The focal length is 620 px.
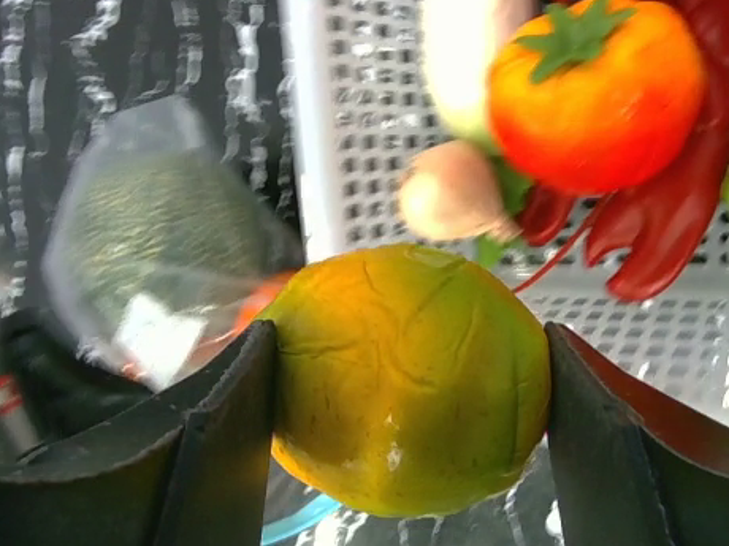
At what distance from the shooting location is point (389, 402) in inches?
4.73

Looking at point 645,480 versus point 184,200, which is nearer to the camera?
point 645,480

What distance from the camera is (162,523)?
0.080 meters

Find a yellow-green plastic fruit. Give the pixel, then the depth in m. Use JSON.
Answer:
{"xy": [406, 417], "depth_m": 0.119}

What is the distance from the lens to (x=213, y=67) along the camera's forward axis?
17.32 inches

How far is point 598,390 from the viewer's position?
0.326ft

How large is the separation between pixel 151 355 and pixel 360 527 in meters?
0.190

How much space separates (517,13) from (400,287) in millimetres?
191

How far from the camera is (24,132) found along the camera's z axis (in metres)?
0.583

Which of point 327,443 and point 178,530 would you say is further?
point 327,443

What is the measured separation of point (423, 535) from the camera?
403 mm

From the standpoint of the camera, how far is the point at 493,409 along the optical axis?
0.400 feet

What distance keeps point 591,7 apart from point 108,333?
12.01 inches

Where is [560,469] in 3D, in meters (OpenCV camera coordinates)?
(0.042, 0.042, 0.129)

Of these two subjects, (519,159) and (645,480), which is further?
(519,159)

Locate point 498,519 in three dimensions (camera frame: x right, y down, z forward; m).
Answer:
(0.081, 0.148, 0.370)

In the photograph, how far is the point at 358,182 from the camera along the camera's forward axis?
284 millimetres

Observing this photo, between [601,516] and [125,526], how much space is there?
72 millimetres
